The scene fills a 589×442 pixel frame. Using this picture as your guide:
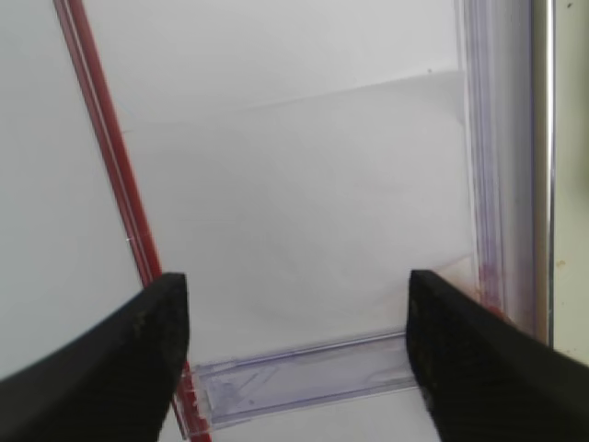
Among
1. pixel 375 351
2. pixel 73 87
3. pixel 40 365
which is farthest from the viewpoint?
pixel 375 351

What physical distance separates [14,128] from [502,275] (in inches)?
9.50

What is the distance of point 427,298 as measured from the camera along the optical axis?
103 mm

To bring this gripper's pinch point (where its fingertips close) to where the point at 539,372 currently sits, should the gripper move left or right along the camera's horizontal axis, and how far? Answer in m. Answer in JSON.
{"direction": "right", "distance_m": 0.037}

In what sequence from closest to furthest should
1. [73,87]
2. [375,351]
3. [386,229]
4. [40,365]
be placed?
1. [40,365]
2. [73,87]
3. [386,229]
4. [375,351]

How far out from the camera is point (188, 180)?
20.9cm

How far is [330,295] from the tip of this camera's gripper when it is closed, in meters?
0.114

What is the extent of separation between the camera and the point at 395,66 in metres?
0.198

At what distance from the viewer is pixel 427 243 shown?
0.739ft

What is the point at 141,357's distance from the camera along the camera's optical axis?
88 millimetres

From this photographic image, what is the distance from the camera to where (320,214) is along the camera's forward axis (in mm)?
217

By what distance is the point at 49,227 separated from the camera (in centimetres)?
21.2

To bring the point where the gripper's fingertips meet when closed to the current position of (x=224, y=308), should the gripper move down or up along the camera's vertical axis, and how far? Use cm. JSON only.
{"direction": "down", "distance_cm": 2.7}

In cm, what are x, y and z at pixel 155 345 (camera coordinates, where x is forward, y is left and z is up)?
(9.5, 3.0, -3.1)

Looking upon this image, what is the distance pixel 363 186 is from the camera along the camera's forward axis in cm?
21.4

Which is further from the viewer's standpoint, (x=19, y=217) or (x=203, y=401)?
(x=203, y=401)

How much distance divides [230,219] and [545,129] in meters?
0.151

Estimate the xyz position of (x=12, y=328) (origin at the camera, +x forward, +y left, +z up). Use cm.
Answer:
(22.8, 14.2, -6.5)

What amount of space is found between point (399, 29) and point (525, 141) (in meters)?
0.079

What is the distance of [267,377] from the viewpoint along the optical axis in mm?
245

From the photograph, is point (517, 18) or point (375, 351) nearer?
point (517, 18)

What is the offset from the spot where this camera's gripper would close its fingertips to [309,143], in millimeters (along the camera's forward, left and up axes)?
(85, -5, 54)

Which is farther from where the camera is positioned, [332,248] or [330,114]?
[332,248]

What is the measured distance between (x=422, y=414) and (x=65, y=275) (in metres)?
0.206

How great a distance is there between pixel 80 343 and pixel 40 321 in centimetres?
17.4

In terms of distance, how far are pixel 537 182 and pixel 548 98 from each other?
0.039 meters

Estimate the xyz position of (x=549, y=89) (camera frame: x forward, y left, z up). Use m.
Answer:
(0.204, -0.114, 0.049)
